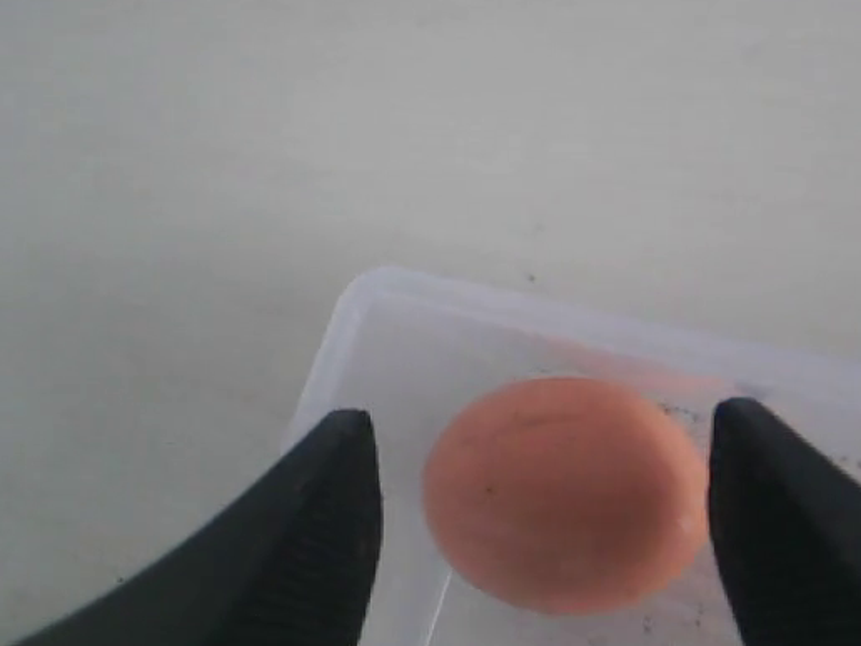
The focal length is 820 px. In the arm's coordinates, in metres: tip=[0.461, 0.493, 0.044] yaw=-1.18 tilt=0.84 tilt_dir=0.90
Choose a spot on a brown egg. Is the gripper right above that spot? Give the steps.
Brown egg: at (564, 489)
Where the gripper would land: (605, 479)
Gap right in the image ≈ -0.007 m
Gap up in the image ≈ -0.001 m
Image right, in the arm's axes = (cos(yaw), sin(yaw)) = (cos(-1.18), sin(-1.18)) = (0.381, -0.925)
Image up, in the arm's axes = (-sin(yaw), cos(yaw)) = (0.925, 0.381)
Move = gap right × image right + gap up × image up = -0.007 × (0.381, -0.925) + (-0.001) × (0.925, 0.381) = (-0.004, 0.006) m
New position = tip + move = (0.461, 0.493) + (-0.004, 0.006) = (0.457, 0.499) m
Length of the move = √((-0.004)² + 0.006²) = 0.007 m
Lined up (within 0.02 m)? 0.007 < 0.02, so yes
